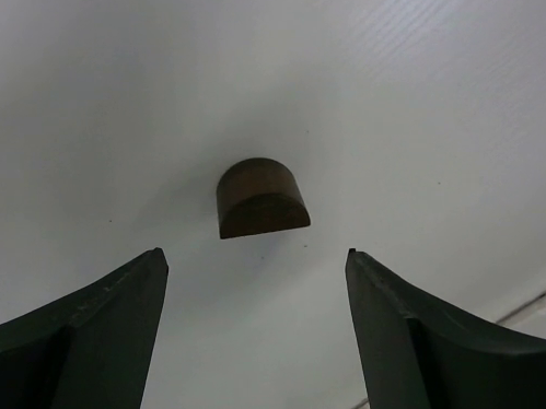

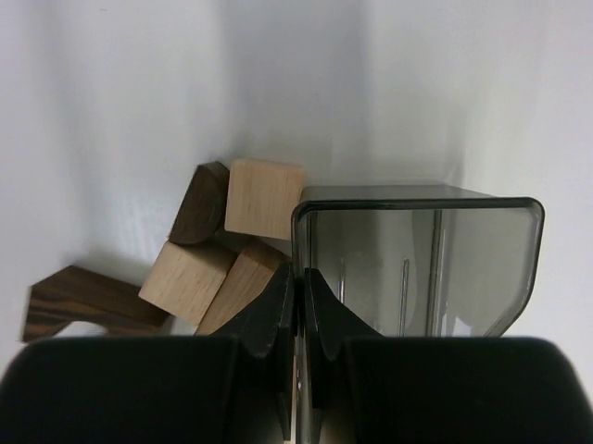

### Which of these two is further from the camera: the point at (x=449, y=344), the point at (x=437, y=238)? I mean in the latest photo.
point at (x=437, y=238)

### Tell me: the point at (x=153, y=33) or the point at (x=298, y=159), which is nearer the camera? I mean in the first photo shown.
point at (x=153, y=33)

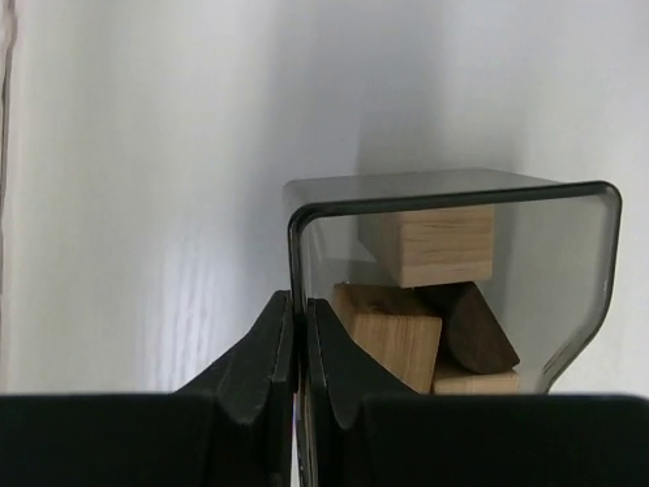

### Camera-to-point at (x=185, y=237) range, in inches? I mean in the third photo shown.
8.9

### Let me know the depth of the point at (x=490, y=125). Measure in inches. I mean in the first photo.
7.3

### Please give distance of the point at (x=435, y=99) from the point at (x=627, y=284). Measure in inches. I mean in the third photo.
4.2

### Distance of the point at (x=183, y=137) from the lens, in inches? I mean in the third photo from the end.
6.6

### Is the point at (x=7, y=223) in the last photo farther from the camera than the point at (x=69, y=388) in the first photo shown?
Yes

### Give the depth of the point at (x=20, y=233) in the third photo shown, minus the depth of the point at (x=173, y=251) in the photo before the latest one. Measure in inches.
3.1

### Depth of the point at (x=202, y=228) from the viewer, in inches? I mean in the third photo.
8.8

